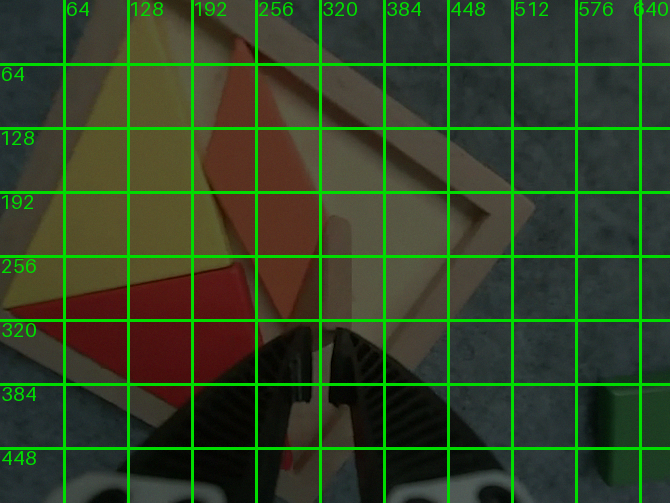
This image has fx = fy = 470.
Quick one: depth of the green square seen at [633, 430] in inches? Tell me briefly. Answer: Close to 5.8 inches.
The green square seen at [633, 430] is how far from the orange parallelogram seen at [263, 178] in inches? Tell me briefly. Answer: approx 5.4 inches
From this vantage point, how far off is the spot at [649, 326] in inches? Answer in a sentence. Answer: That's 5.9 inches.
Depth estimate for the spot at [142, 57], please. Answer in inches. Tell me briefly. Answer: 4.7 inches or so.
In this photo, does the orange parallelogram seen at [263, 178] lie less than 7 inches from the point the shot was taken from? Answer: Yes
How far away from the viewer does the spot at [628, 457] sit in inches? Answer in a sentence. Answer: I'd estimate 5.9 inches.
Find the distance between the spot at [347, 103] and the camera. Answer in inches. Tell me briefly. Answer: Roughly 4.9 inches from the viewpoint.
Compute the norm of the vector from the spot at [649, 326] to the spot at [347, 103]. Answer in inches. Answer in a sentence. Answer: I'd say 4.6 inches.
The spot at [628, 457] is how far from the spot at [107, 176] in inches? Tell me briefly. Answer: Best guess: 6.9 inches.
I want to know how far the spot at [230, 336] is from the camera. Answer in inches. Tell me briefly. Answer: 5.5 inches or so.
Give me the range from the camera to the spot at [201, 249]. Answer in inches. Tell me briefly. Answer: About 5.2 inches.
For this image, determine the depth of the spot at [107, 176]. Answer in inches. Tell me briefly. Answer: Around 5.0 inches.
